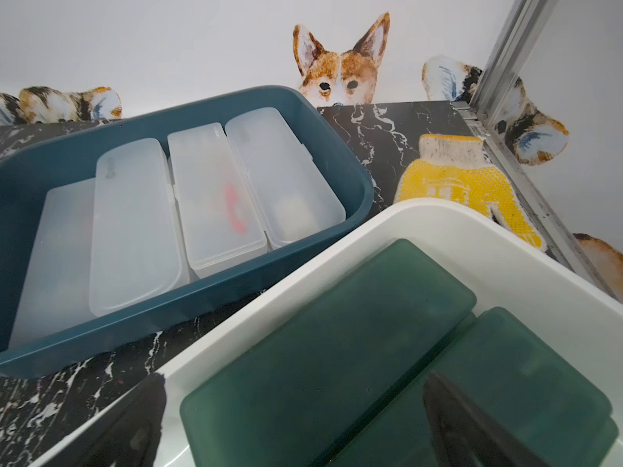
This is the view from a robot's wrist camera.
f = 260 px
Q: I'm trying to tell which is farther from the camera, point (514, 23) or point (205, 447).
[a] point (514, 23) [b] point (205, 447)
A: [a]
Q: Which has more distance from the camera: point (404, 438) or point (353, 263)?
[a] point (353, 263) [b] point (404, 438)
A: [a]
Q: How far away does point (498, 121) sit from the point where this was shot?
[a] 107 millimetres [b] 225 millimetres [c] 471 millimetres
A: [c]
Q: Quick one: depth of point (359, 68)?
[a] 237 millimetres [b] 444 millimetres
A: [b]
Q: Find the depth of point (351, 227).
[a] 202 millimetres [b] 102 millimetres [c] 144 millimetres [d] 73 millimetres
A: [a]
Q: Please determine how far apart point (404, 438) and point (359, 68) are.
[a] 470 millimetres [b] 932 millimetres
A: [a]
